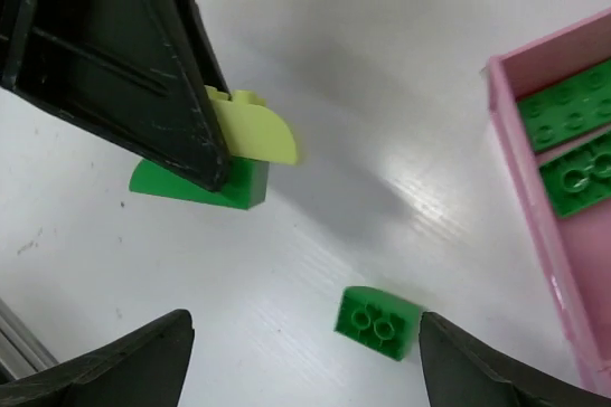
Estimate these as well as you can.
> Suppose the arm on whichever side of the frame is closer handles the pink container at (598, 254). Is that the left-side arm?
No
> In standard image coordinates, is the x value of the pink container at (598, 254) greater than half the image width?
Yes
